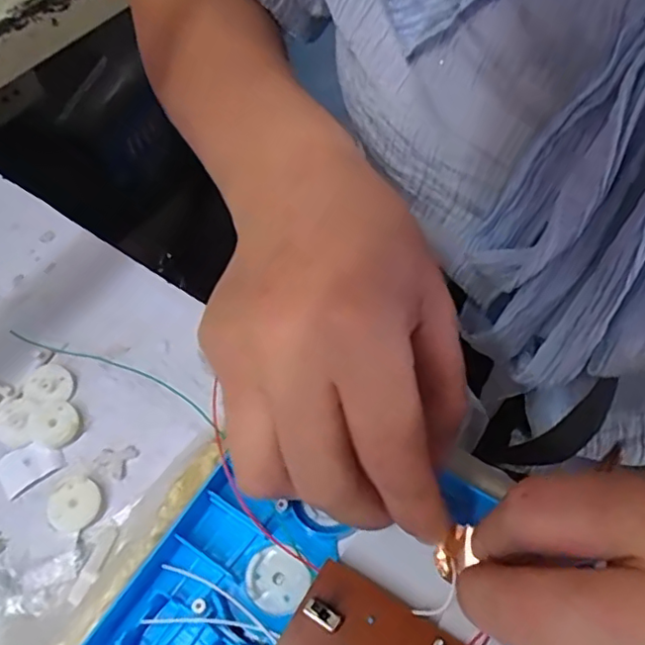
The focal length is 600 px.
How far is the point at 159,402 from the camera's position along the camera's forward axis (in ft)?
0.976

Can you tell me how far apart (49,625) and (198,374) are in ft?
0.407

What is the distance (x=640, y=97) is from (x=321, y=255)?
100mm

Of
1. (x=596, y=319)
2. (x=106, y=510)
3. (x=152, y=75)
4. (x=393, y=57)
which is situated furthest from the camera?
(x=152, y=75)

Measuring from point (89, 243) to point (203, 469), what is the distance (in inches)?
7.12

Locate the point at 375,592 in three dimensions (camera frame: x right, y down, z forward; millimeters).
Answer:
(18, 94, 208)

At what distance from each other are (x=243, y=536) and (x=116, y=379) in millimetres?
121

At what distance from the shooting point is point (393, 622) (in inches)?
7.96

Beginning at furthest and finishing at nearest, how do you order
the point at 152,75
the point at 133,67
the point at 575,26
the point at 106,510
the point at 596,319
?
1. the point at 133,67
2. the point at 152,75
3. the point at 106,510
4. the point at 596,319
5. the point at 575,26

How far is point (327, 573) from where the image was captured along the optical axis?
0.692ft

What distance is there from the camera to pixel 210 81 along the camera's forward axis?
28.9 centimetres

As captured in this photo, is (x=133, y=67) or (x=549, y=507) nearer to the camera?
(x=549, y=507)

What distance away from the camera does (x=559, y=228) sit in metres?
0.195

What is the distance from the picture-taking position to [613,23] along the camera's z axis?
0.569 ft

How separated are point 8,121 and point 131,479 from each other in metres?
0.728

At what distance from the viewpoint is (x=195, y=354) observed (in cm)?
31.2

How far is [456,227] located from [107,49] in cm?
82.9

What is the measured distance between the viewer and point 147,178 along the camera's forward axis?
960mm

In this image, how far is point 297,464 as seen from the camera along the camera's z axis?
0.594 ft

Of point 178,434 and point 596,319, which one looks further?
point 178,434

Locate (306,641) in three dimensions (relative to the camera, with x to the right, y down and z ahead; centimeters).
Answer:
(-0.5, 10.6, 19.9)

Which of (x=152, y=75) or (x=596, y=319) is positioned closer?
(x=596, y=319)

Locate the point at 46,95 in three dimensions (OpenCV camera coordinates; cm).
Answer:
(-39.0, -32.2, 84.7)
